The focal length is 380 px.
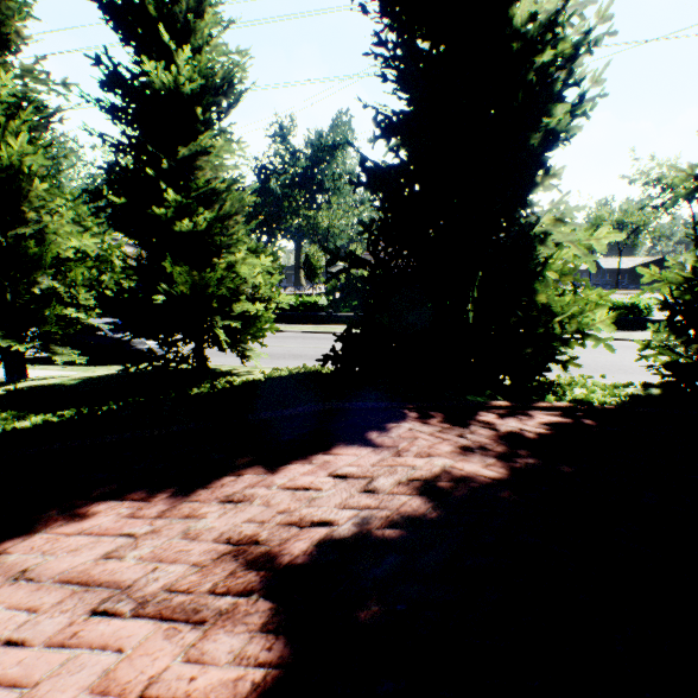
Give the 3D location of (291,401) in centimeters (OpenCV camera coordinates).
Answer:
(-74, 69, 494)

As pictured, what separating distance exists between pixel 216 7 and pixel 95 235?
6.47 metres

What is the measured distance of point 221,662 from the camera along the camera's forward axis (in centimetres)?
159

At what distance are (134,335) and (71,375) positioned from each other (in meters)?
2.90

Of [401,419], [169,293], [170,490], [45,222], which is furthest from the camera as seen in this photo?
[45,222]

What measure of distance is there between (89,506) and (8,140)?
10.0 metres

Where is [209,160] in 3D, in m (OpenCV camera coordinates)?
(-2.85, -3.85, 7.89)

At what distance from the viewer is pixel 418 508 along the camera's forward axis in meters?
2.62

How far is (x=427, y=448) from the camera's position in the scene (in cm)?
354

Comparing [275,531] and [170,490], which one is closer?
[275,531]

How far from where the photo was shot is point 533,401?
509 centimetres

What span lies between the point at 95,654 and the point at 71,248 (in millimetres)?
12115

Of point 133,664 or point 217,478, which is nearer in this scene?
point 133,664

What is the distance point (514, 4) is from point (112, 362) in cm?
1579

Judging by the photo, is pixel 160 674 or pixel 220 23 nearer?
pixel 160 674

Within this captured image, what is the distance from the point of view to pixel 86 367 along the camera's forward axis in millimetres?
14077

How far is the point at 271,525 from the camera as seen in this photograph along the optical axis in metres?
2.47

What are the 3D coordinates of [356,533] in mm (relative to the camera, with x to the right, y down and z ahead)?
(52, 1161, 2375)

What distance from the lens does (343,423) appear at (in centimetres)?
417

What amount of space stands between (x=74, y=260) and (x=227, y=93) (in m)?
6.78

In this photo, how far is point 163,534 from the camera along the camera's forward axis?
7.88ft

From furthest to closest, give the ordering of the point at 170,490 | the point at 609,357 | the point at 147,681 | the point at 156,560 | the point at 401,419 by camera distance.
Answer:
the point at 609,357
the point at 401,419
the point at 170,490
the point at 156,560
the point at 147,681

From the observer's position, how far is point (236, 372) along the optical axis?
8.61 m
